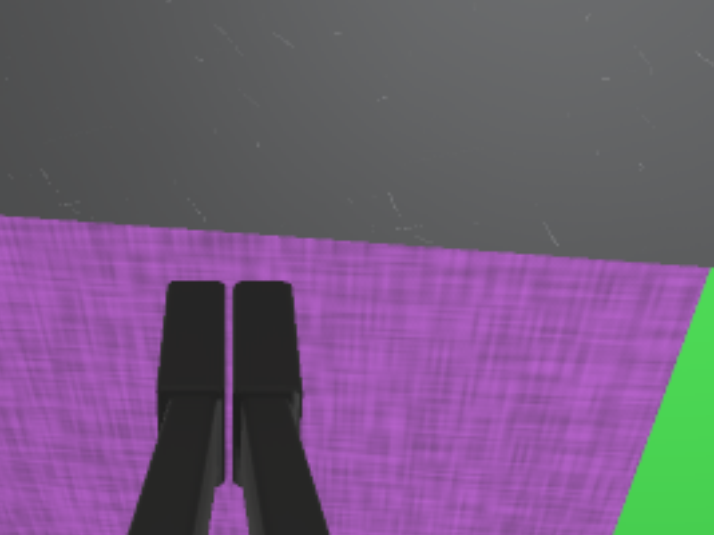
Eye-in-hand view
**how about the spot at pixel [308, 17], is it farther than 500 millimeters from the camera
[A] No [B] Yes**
[A]

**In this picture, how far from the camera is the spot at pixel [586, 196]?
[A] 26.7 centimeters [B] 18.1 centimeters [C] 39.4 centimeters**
[C]

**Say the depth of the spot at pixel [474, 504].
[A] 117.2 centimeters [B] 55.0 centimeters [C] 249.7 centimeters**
[B]

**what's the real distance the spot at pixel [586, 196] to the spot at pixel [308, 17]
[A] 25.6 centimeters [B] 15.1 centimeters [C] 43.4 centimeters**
[B]

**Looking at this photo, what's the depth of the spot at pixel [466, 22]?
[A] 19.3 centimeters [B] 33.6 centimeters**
[B]

